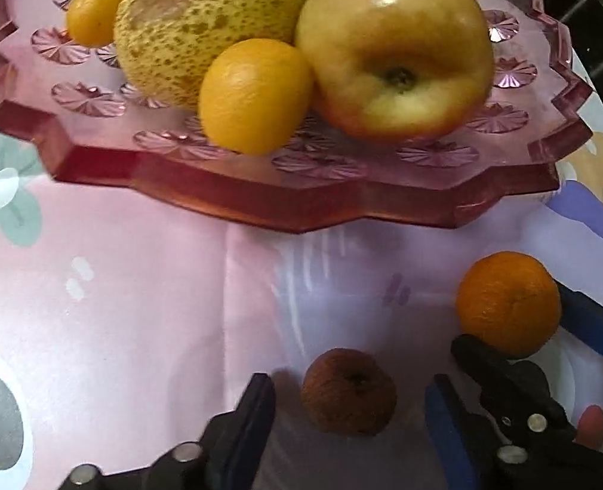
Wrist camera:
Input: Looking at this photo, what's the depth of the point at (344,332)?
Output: 0.136 m.
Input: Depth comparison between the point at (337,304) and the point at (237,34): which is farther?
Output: The point at (337,304).
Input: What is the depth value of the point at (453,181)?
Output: 0.085 m.
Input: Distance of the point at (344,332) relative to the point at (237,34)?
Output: 0.110 m.
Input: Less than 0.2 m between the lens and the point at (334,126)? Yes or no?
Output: Yes.
